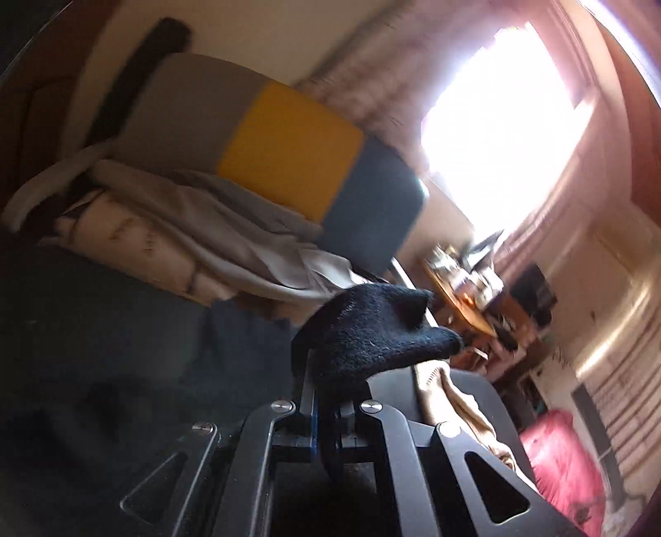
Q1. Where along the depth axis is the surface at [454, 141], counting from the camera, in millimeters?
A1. ~1040 millimeters

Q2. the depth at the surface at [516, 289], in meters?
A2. ~1.883 meters

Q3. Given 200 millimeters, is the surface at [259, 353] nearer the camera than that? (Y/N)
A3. N

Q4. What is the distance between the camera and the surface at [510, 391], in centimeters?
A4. ~203.2 centimeters

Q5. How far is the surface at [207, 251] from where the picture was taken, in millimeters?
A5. ~520 millimeters

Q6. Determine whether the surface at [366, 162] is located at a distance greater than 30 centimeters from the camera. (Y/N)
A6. Y

